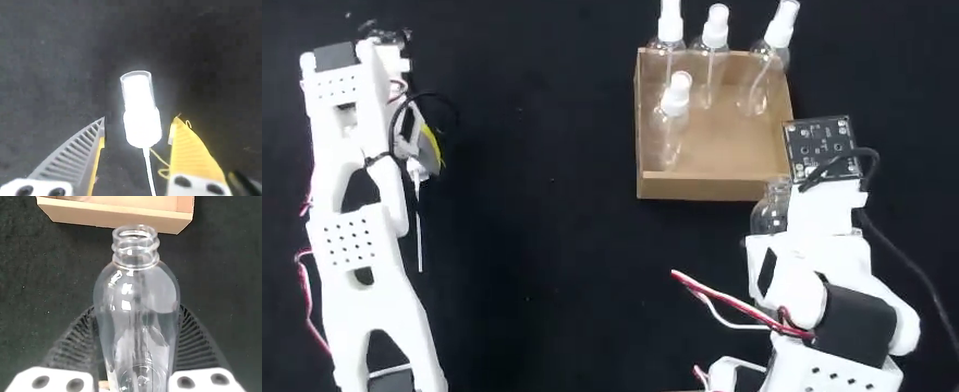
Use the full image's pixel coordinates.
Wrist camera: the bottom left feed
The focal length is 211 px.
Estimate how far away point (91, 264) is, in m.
0.245
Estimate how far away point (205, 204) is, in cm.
27.1
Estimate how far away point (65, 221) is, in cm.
23.7
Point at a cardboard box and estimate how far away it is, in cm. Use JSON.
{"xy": [111, 214], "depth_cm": 20.8}
